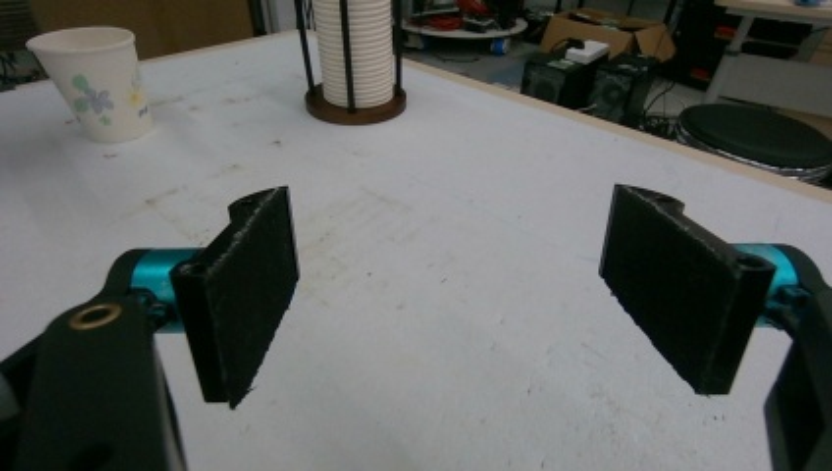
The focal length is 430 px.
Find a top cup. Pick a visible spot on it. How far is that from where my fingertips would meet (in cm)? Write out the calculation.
Where the fingertips would meet: pixel (449, 259), depth ≈ 11.2 cm
Top cup: pixel (87, 57), depth ≈ 33.2 cm
Ahead = object depth − fingertip depth = 33.2 − 11.2 = 22.0 cm
Right of the fingertips ≈ -26.7 cm
Down from the fingertips ≈ -14.5 cm
Total distance = √(ahead² + right² + down²) = √(22.0² + (-26.7)² + (-14.5)²) = 37.5 cm
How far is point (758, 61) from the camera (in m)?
1.418
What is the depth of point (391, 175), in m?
0.347
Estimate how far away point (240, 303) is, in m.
0.082
